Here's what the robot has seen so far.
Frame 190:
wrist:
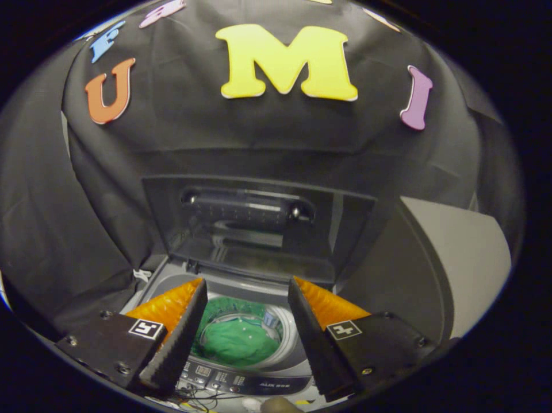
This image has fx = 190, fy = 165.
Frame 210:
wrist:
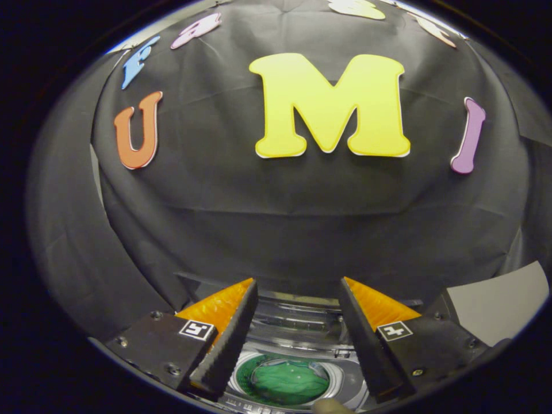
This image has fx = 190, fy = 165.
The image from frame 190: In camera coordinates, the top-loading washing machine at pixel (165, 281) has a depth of 0.277m.
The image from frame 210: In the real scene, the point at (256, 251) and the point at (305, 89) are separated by 0.542m, point to point.
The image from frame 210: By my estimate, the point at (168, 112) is 0.415m from the camera.
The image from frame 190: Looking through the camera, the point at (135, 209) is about 0.650m away.
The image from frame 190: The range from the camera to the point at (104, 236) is 0.592m.
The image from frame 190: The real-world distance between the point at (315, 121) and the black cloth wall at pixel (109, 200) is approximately 0.918m.
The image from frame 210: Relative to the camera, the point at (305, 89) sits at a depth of 0.327m.
